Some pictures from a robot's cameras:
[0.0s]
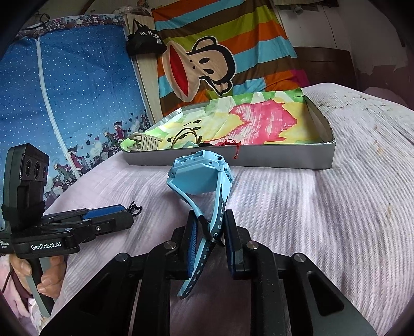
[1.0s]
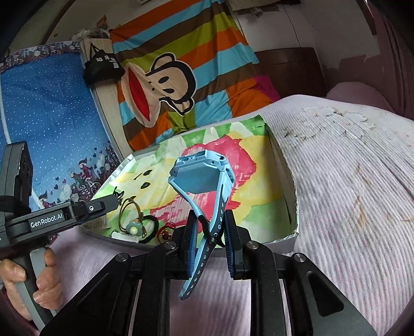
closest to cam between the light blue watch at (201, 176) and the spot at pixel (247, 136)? The light blue watch at (201, 176)
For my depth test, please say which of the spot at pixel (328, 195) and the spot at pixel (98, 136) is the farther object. The spot at pixel (98, 136)
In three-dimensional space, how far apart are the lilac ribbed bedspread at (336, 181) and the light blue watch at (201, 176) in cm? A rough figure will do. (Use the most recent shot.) ~15 centimetres
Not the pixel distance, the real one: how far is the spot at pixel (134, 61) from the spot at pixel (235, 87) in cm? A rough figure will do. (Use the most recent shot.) ~100 centimetres
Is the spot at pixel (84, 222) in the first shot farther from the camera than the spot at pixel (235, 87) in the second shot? Nope
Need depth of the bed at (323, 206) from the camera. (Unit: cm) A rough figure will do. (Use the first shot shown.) ~10 centimetres
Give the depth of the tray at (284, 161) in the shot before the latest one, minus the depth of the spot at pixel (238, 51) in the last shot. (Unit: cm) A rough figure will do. -88 centimetres
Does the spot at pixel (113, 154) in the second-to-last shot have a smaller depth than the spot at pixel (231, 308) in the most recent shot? Nope
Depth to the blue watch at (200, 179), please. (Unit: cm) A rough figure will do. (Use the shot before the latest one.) ~14 centimetres
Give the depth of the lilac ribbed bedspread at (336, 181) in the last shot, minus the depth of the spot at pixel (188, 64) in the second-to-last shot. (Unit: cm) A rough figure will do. -105 centimetres
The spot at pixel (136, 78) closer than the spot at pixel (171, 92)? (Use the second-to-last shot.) Yep
